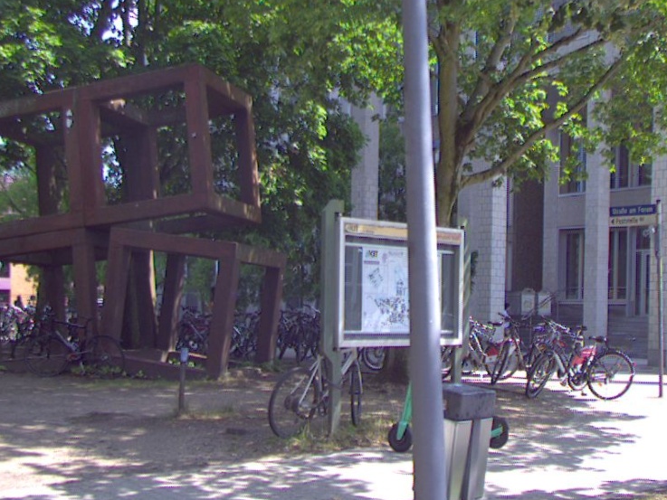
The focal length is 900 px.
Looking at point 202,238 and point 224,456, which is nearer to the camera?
point 224,456

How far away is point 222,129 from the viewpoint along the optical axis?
18.4m

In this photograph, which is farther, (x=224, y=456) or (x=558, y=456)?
(x=558, y=456)

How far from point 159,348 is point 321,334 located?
789 centimetres

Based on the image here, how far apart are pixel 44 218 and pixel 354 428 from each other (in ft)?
25.9

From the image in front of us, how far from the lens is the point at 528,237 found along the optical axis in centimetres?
3996

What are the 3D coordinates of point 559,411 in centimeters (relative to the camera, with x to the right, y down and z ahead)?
(292, 201, 1151)

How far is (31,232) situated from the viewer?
14.7 meters

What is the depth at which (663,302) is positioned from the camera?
2168cm

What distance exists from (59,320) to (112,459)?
993 centimetres

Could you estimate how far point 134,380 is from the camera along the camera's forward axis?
44.5 feet

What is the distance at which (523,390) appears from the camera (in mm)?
13656

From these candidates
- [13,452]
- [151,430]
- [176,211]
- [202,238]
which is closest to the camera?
[13,452]

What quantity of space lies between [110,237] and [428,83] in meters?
11.9

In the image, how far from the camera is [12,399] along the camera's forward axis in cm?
1116

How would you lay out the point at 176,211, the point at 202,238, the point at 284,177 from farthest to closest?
the point at 202,238
the point at 284,177
the point at 176,211

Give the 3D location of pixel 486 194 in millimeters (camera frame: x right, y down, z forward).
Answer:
(4394, -1495, 25968)

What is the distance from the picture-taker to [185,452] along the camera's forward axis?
7.72 m

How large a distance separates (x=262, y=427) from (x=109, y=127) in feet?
29.8

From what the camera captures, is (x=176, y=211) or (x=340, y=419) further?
(x=176, y=211)

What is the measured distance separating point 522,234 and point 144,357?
28.1 metres

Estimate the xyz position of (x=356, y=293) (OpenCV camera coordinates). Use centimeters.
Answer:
(23, 42, 897)

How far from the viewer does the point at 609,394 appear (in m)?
13.2
